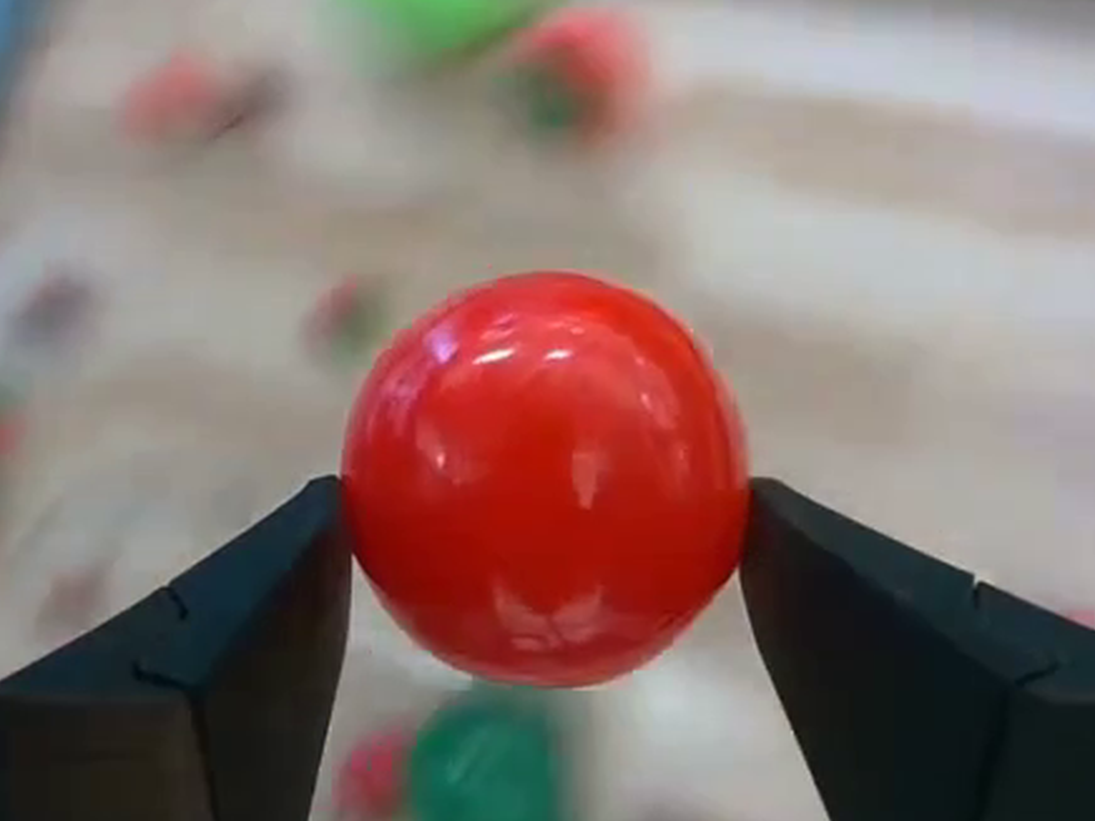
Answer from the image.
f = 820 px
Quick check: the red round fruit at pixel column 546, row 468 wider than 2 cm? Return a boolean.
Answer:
true
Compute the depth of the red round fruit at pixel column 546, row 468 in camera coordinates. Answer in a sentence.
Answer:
The red round fruit at pixel column 546, row 468 has a depth from the camera of 92 mm.
